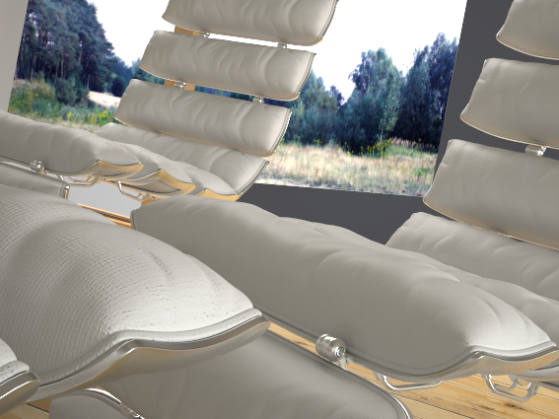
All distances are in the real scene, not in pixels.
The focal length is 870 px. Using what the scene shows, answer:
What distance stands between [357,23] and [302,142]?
41 centimetres

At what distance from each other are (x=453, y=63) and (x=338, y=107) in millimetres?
384

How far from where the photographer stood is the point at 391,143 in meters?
2.61

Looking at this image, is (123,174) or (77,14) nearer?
(123,174)

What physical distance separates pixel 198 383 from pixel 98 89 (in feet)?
61.8

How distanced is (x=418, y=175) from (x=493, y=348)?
188 cm

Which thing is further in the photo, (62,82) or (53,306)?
(62,82)

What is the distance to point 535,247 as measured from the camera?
1214 mm

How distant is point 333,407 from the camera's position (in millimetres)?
703

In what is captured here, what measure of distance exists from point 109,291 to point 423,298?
38cm

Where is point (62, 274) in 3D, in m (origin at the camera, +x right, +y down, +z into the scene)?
(-0.11, 0.03, 0.45)

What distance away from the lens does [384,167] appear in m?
2.62

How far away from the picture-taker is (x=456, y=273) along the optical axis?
0.96 m

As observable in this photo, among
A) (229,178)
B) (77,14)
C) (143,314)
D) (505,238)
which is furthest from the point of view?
(77,14)

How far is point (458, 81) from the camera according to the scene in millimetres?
2509

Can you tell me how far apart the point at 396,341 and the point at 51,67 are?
18.2 m

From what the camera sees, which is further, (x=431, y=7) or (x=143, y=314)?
(x=431, y=7)

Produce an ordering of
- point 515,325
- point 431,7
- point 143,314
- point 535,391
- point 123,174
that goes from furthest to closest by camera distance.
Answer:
point 431,7
point 123,174
point 535,391
point 515,325
point 143,314

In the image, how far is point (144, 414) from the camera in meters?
0.88

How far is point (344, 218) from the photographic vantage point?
2.68 m

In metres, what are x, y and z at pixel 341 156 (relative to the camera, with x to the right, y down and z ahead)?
(0.19, -0.16, 2.68)

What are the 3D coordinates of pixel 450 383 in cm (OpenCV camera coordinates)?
(37, 37, 191)

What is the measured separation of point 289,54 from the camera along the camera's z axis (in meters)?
2.15
